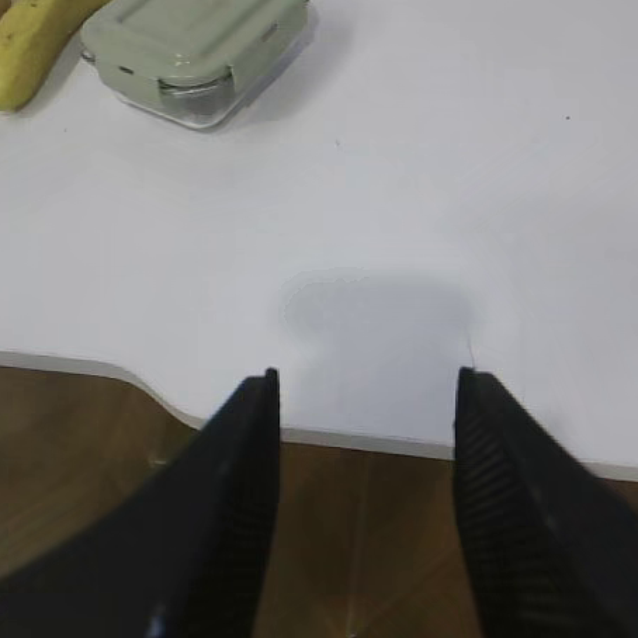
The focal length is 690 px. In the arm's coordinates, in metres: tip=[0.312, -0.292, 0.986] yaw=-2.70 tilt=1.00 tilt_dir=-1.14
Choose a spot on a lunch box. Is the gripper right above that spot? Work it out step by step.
Lunch box: pixel (194, 31)
Where the gripper would land: (351, 598)
Offset right in the picture ≈ -0.092 m
Offset up in the picture ≈ 0.308 m
Picture right, in the arm's axes = (cos(yaw), sin(yaw)) = (cos(-2.70), sin(-2.70)) = (-0.904, -0.427)
Picture up, in the arm's axes = (-sin(yaw), cos(yaw)) = (0.427, -0.904)
Move = offset right * picture right + offset up * picture up = -0.092 * (-0.904, -0.427) + 0.308 * (0.427, -0.904) = (0.215, -0.239) m
Goal = tip + move = (0.312, -0.292) + (0.215, -0.239) = (0.527, -0.531) m
Length of the move = sqrt(0.215^2 + (-0.239)^2) = 0.321 m
Lined up (within 0.02 m)? 0.321 >= 0.02, so no
